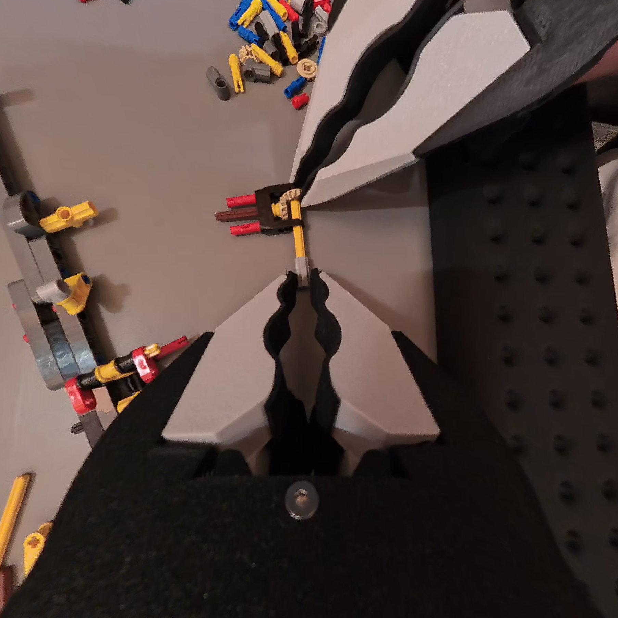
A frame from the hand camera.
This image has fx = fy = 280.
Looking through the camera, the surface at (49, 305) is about 134 mm away.
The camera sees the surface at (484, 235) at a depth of 149 mm.
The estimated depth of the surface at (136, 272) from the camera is 144 mm.
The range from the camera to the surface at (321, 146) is 136 mm.
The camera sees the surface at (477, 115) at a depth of 93 mm.
